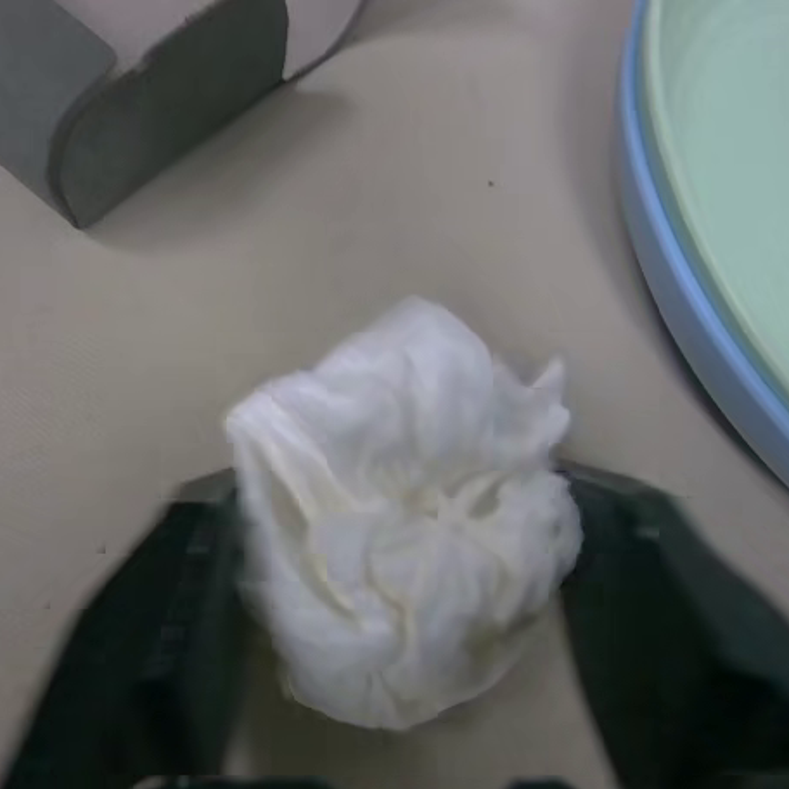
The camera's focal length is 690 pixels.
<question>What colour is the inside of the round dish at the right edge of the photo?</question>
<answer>Pale green</answer>
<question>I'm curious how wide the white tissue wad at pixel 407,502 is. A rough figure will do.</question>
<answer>around 41 mm</answer>
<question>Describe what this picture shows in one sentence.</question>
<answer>Two dark gripper fingers are on either side of a crumpled white wad above a pale surface, with a grey object at the upper left and round green and blue dishware at the upper right.</answer>
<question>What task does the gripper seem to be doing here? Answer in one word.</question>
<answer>Grasping</answer>
